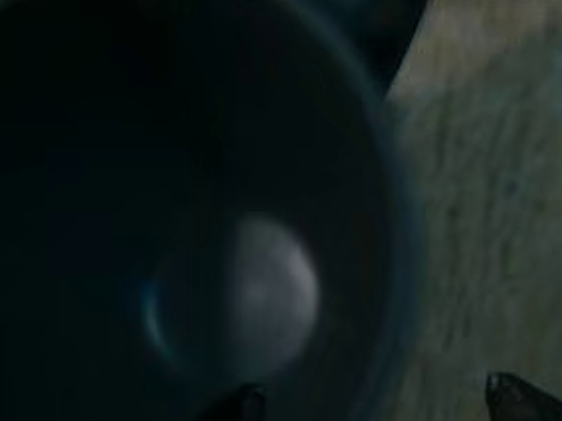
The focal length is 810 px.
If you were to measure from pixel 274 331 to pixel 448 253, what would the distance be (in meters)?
0.042

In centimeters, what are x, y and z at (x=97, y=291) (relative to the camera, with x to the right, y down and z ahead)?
(-3.8, 1.7, 16.8)

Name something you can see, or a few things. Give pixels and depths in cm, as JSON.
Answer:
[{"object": "black mug", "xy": [121, 248], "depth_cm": 17.0}]

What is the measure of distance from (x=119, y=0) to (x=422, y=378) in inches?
3.81

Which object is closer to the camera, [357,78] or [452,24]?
[357,78]

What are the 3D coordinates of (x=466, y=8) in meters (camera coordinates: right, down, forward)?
(0.041, -0.044, 0.185)

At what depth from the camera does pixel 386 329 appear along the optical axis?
0.106 m

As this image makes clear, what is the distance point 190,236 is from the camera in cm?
17.1

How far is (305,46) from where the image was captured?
118 millimetres

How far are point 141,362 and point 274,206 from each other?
0.141ft

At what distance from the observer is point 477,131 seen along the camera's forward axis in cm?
17.8

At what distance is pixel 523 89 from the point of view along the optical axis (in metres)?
0.177

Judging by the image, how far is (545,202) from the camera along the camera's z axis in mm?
170

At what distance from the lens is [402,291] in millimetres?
106

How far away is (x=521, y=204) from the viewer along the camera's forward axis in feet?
0.563

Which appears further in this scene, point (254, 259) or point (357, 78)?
point (254, 259)

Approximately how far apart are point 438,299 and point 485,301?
0.40 inches
